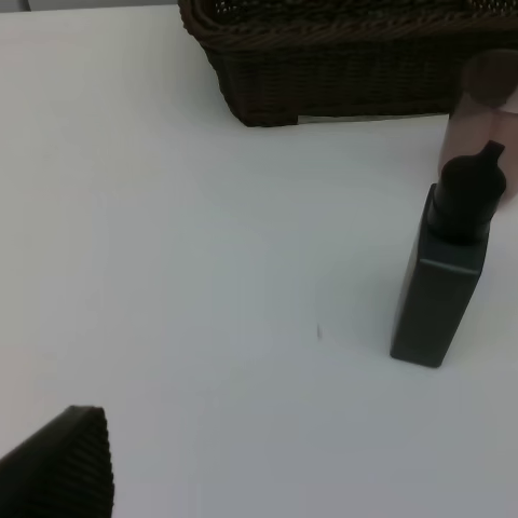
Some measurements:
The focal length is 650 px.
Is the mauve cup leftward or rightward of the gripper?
right
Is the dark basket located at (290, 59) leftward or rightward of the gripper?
left
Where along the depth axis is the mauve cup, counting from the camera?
46.4 cm
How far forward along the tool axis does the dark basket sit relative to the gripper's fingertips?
38.7 cm
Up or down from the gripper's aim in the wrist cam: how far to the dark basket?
up: 2.5 cm
